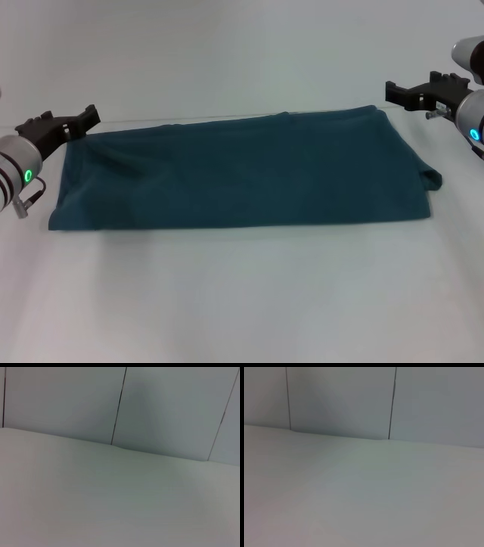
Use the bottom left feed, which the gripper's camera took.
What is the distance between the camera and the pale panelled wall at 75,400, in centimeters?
~82.1 cm.
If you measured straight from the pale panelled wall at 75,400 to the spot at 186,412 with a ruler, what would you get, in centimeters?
~41.4 cm.
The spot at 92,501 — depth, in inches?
~18.7 in.
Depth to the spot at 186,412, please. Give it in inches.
~34.0 in.
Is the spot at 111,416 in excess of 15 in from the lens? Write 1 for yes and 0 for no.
1
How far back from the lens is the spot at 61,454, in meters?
~0.689 m.
